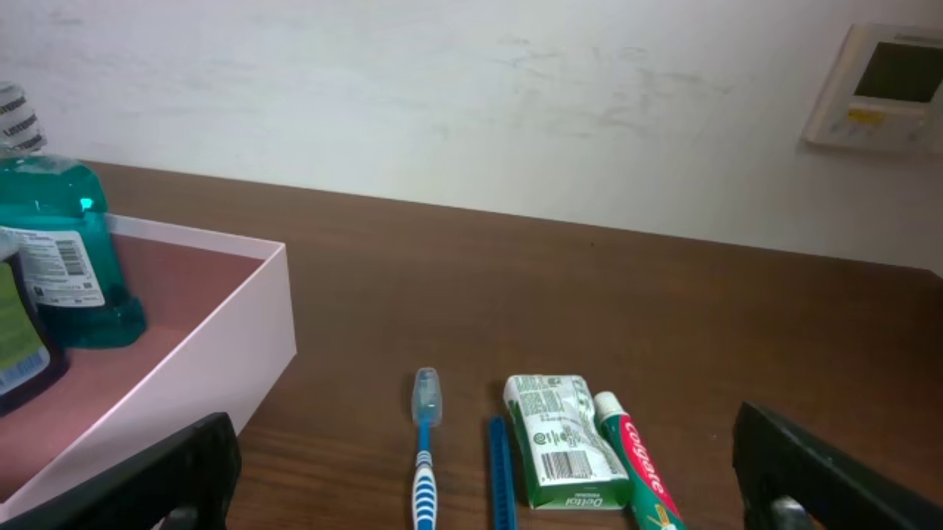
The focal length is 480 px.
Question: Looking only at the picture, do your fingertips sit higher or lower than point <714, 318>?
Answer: lower

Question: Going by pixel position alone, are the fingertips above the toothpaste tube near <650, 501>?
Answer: yes

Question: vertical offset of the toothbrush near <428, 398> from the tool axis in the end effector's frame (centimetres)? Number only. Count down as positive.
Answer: +13.3

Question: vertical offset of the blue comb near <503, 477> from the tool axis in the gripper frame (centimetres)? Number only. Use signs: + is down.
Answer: +15.2

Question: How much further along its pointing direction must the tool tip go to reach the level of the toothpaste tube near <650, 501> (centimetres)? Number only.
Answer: 10.8

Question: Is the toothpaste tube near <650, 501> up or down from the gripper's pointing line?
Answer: down

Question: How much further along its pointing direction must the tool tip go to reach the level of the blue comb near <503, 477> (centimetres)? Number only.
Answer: 12.4

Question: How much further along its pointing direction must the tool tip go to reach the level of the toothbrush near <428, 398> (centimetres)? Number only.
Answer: 16.9

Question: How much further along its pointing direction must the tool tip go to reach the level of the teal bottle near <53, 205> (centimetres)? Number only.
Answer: 19.2

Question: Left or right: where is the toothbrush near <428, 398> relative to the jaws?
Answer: left

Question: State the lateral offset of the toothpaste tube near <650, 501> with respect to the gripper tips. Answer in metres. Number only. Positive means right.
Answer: +0.098

